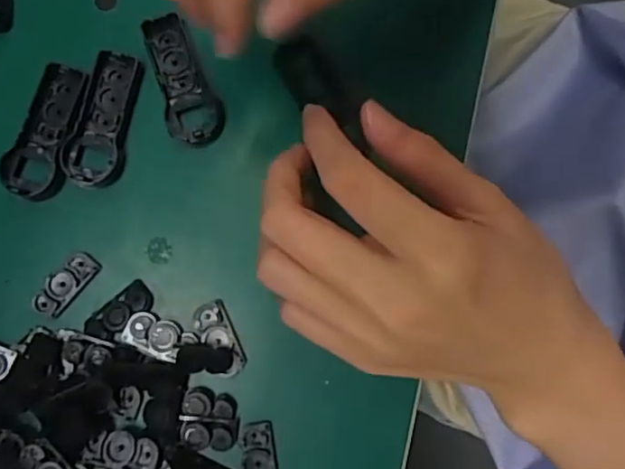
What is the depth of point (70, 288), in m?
0.230
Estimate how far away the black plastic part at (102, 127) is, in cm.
24.3
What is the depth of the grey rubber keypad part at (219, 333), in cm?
23.1
